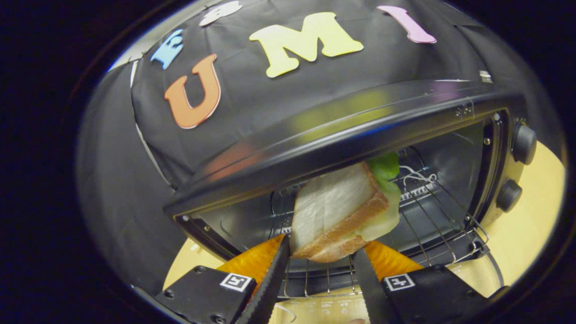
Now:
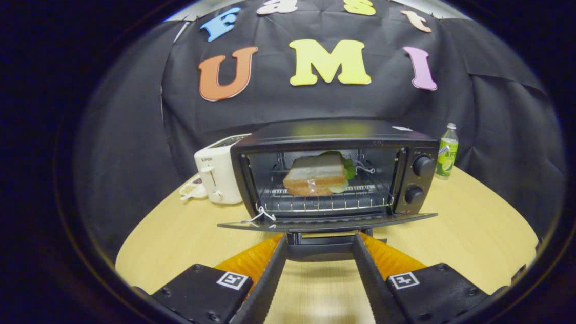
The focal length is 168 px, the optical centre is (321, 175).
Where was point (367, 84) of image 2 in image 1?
[359, 50]
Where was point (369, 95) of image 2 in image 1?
[367, 61]
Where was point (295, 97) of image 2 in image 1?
[281, 90]
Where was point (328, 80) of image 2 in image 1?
[311, 58]
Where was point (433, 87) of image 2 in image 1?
[432, 39]
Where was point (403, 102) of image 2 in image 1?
[410, 60]
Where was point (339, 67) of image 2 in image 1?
[318, 41]
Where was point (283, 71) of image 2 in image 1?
[254, 66]
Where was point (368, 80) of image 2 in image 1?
[358, 45]
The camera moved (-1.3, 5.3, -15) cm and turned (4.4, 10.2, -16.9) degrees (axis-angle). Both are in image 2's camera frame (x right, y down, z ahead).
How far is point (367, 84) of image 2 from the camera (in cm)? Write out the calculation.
Same point in image 1: (359, 50)
Lens distortion: too large to triangulate
Estimated depth ≈ 60.9 cm
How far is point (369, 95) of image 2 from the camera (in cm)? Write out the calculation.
Same point in image 1: (367, 61)
Lens distortion: too large to triangulate
Estimated depth ≈ 62.2 cm
